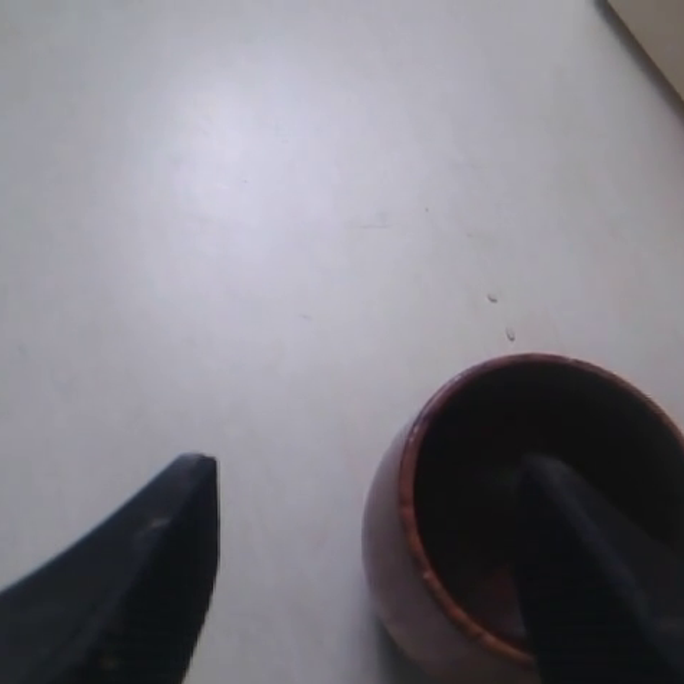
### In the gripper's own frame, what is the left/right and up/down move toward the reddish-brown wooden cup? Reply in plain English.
Roughly 19 mm right and 55 mm down.

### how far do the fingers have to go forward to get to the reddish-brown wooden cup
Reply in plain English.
Approximately 64 mm.

